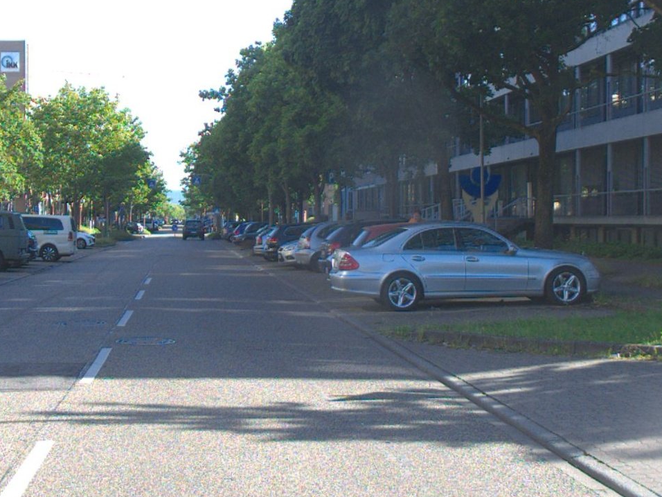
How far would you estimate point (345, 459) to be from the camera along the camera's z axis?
743 cm

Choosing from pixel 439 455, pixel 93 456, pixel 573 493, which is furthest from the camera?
pixel 439 455

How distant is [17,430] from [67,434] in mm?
412

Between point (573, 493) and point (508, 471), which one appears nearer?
point (573, 493)

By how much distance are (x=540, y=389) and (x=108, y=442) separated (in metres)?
4.39

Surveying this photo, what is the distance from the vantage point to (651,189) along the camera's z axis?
43924 mm

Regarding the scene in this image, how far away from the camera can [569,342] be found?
12659 millimetres

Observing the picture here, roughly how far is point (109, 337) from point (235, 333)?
190 cm

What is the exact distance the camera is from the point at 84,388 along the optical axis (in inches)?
405

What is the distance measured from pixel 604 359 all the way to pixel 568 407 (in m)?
2.59

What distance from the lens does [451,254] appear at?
1969cm

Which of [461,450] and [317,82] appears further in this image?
[317,82]

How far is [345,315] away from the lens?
19082 mm

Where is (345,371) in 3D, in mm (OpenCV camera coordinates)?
(143, 1244, 12020)

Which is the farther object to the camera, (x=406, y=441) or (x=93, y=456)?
(x=406, y=441)

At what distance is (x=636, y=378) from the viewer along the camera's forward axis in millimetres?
10627

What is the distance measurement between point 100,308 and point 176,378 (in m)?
9.51

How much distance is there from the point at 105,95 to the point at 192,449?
67972mm

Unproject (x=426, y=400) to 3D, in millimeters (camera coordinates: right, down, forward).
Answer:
(844, 1290, 10162)

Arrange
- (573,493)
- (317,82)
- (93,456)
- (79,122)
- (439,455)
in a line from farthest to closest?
(79,122)
(317,82)
(439,455)
(93,456)
(573,493)

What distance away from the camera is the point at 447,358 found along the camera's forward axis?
507 inches

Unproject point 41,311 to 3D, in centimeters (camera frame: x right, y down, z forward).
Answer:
(-509, 106, 1932)

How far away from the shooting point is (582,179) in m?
54.3
